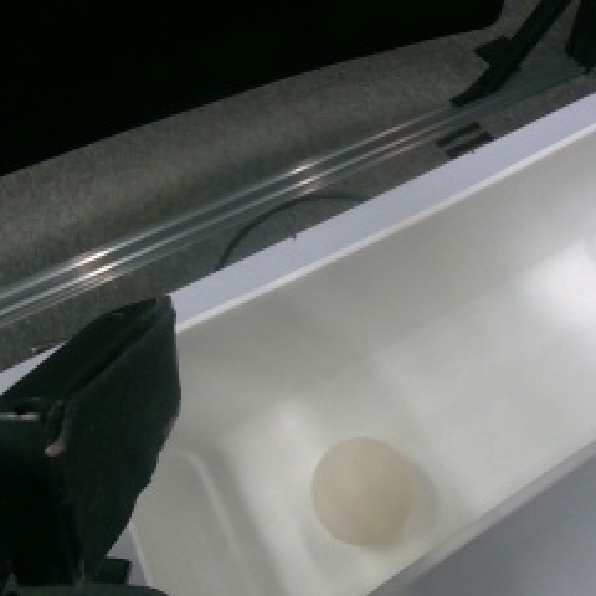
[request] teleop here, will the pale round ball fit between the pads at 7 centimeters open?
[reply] yes
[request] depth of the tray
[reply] 27.5 centimeters
